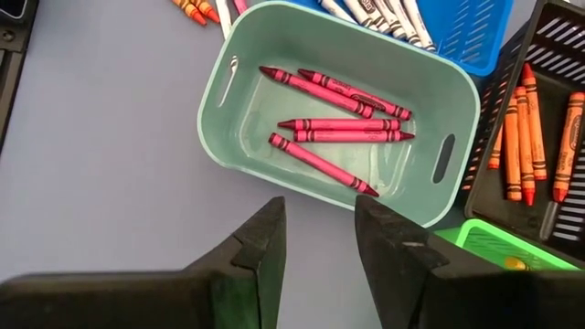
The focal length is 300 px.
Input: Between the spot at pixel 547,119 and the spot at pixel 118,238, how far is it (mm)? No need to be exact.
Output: About 346 mm
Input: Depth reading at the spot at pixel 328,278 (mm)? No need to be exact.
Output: About 223 mm
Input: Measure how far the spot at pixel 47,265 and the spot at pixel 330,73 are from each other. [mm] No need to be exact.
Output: About 253 mm
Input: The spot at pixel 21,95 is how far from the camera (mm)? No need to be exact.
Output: About 225 mm
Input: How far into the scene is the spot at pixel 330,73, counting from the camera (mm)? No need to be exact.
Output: About 227 mm
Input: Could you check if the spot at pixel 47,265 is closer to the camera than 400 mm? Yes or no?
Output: Yes
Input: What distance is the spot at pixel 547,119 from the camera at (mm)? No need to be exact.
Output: About 238 mm
